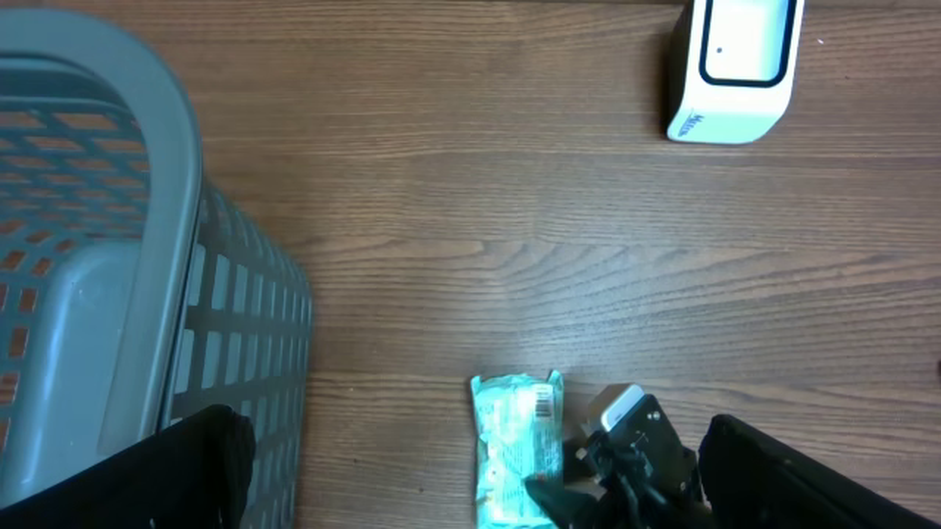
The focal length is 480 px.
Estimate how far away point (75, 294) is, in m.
0.418
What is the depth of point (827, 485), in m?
0.066
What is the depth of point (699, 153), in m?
0.452
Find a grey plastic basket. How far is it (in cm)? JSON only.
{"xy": [155, 296], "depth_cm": 15.2}
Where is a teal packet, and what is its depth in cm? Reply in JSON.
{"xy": [518, 398], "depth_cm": 39.5}
